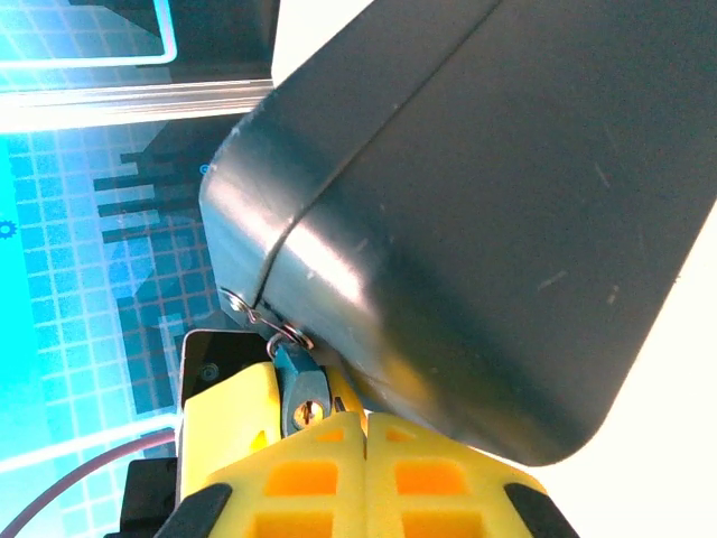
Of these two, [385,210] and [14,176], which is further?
[14,176]

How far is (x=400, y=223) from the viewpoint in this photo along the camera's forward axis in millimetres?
69

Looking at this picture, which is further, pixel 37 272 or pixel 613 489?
pixel 37 272

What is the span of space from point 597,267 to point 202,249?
696 mm

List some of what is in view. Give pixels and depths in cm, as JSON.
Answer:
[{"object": "small dark bluish padlock", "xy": [295, 381], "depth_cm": 11.0}, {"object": "golden-brown glint", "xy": [300, 415], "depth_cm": 11.2}, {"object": "dark grey rectangular box", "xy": [482, 202], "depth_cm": 7.3}]

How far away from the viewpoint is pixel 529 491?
0.202 ft

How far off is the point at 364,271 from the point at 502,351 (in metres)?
0.025

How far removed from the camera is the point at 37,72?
614 millimetres

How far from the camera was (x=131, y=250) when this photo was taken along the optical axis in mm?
676

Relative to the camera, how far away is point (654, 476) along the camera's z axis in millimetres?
169

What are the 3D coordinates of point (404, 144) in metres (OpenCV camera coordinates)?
(0.007, -0.021, 0.072)

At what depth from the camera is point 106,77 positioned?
0.656 meters

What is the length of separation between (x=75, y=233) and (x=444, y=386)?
73.9 centimetres

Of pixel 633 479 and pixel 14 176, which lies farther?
pixel 14 176

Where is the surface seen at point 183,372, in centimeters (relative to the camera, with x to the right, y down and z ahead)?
(-7.9, 4.4, 19.6)

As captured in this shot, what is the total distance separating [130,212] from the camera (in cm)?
68.6

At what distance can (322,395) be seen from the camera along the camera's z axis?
0.367 feet

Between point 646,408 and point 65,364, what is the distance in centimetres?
70.4
